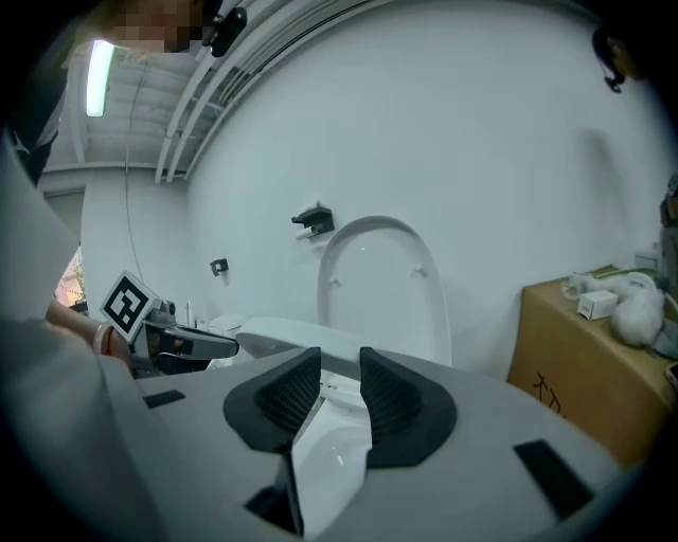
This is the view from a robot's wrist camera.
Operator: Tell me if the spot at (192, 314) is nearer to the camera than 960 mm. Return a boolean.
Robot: False
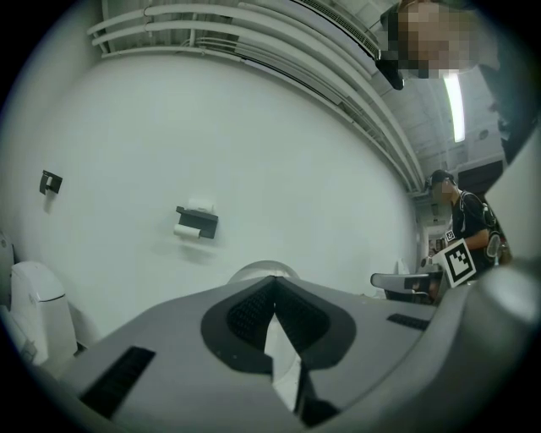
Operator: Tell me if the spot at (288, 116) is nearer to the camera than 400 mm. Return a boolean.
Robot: False
